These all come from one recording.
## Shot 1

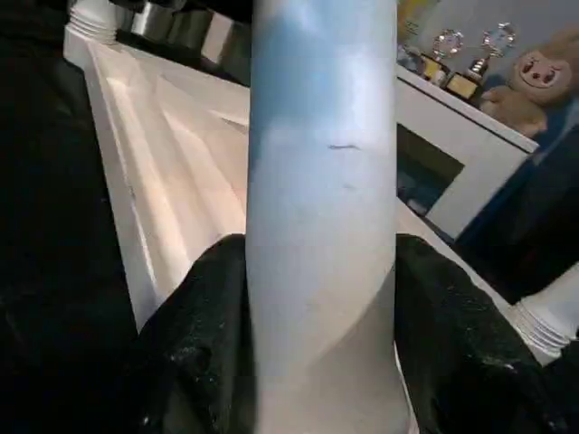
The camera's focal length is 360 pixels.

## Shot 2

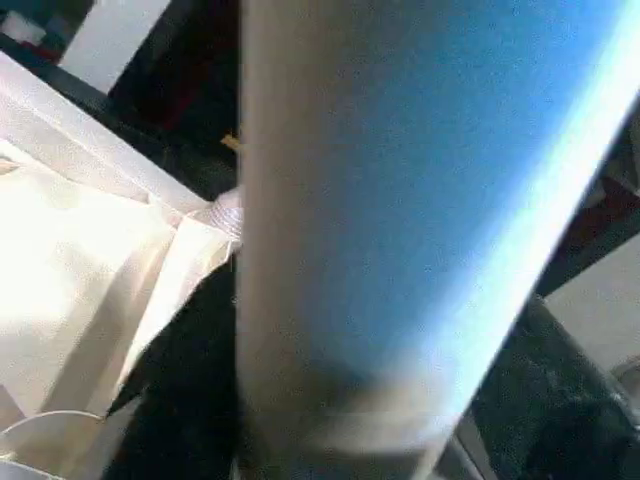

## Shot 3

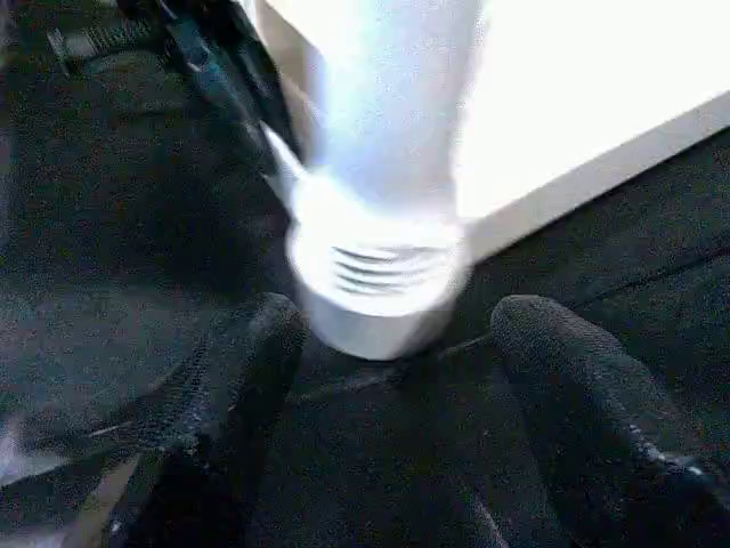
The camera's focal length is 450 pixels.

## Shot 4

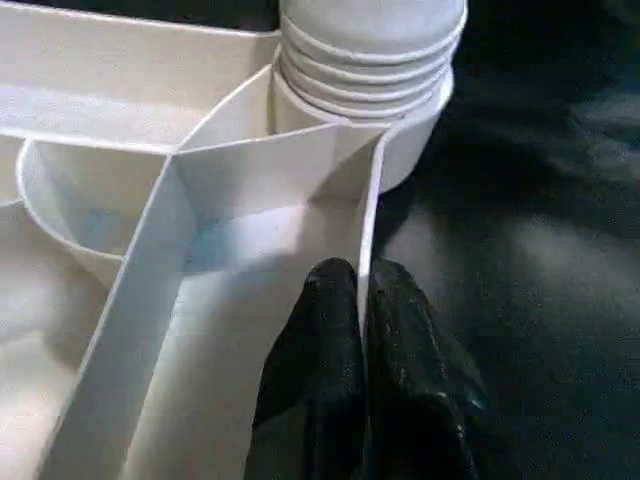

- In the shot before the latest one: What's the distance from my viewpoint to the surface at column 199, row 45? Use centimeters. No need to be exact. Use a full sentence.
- The estimated depth of the surface at column 199, row 45 from the camera is 18 centimeters.
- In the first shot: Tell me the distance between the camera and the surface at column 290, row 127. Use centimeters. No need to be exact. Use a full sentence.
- Relative to the camera, the surface at column 290, row 127 sits at a depth of 9 centimeters.
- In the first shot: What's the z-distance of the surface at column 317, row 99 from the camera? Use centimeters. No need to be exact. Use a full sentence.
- The depth of the surface at column 317, row 99 is 9 centimeters.
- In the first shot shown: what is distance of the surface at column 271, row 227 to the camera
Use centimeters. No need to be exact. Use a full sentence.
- The distance from the camera to the surface at column 271, row 227 is 9 centimeters.
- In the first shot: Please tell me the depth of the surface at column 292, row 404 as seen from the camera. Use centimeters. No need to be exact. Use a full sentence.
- Relative to the camera, the surface at column 292, row 404 sits at a depth of 8 centimeters.
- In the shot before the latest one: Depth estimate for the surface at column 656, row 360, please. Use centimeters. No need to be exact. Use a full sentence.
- The camera sees the surface at column 656, row 360 at a depth of 16 centimeters.
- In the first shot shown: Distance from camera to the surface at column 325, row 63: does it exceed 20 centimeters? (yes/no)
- no
